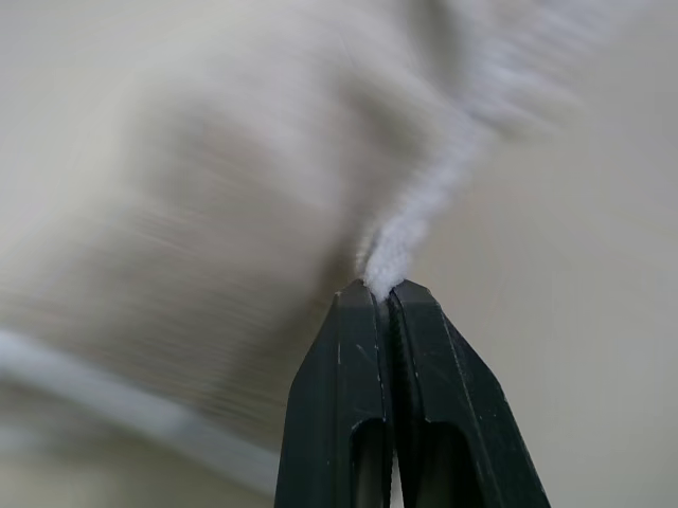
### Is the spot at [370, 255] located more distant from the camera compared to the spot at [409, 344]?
Yes.

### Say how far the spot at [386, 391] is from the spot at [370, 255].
~0.034 meters.

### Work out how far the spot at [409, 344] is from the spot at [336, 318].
~0.014 meters.

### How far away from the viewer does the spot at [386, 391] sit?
~0.062 meters.

